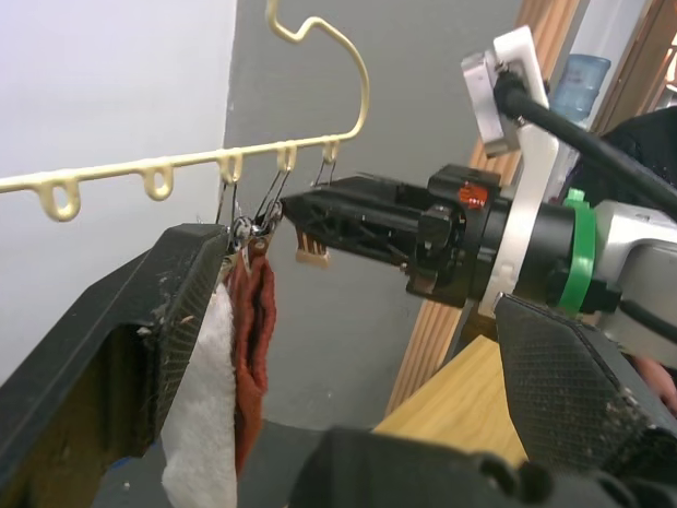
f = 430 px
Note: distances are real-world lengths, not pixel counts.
Measure the straight-line distance from pixel x=477, y=233 to pixel x=25, y=489.

Looks like 15cm.

What distance separates pixel x=490, y=237 from pixel x=602, y=345?

I'd say 9cm.

closest to cam between pixel x=54, y=340 and pixel x=478, y=262?

The nearer one is pixel x=54, y=340.

Give me the range from the camera to pixel x=353, y=191.

Roughly 18cm from the viewpoint.

How far is pixel x=602, y=345 from where the picture was taken?

8cm or so.

